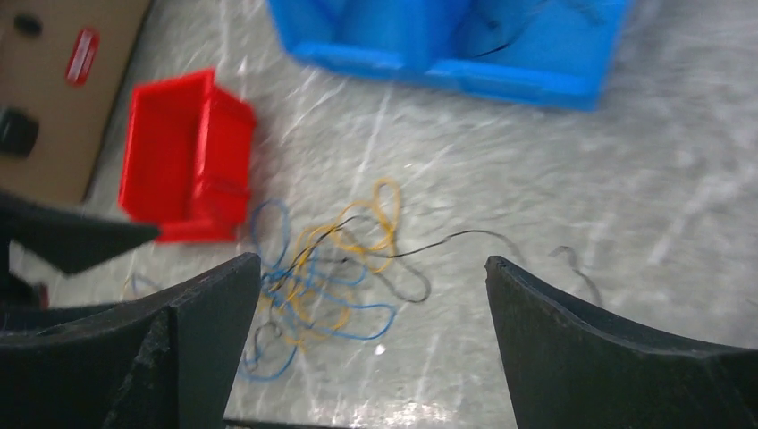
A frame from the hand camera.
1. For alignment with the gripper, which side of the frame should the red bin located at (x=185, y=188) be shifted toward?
right
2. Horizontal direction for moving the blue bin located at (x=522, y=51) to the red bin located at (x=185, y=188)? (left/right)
left
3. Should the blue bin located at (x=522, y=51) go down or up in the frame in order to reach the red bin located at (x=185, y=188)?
down
